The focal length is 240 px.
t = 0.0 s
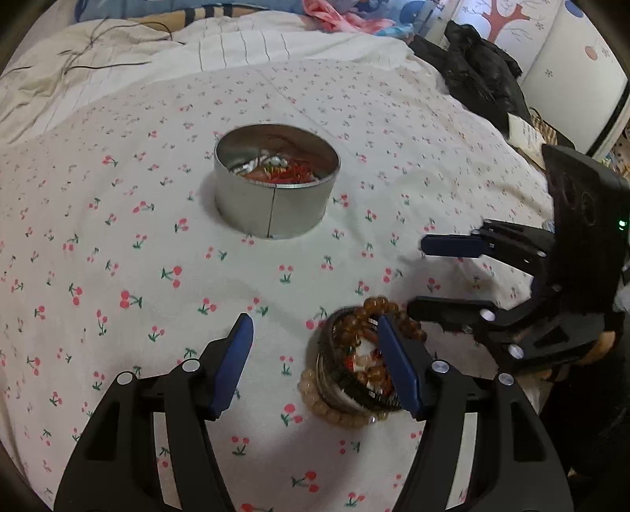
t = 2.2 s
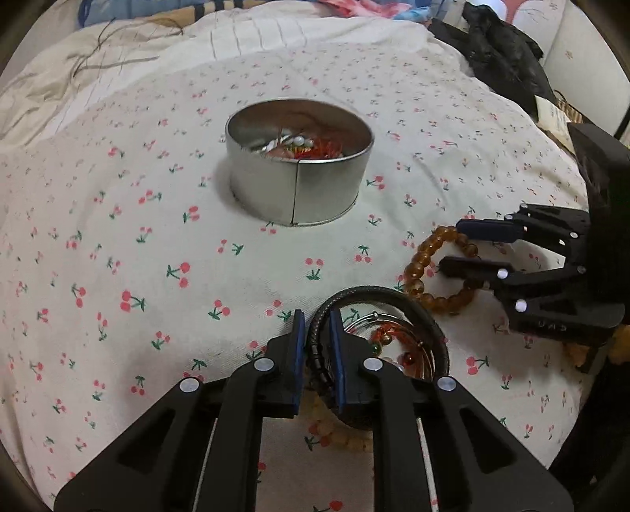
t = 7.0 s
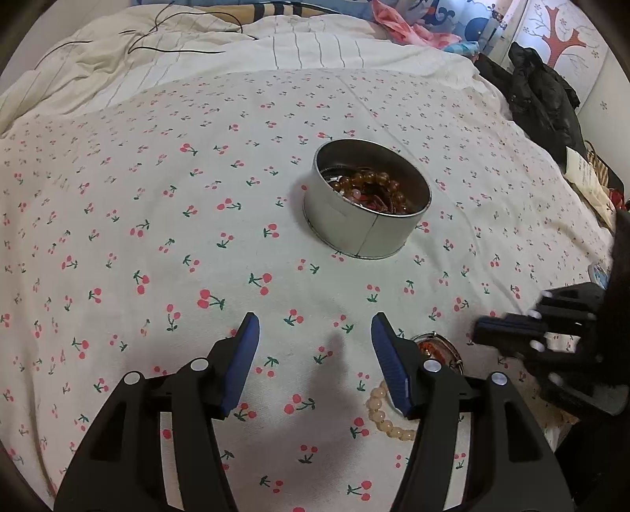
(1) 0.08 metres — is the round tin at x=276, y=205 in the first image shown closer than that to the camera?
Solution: No.
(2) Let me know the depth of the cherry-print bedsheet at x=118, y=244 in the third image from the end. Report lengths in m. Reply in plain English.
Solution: Around 0.140 metres.
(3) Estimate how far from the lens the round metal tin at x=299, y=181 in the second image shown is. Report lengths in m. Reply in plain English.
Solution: About 0.126 metres from the camera.
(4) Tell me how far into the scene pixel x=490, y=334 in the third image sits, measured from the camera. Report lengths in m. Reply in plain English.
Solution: It's roughly 0.121 metres from the lens.
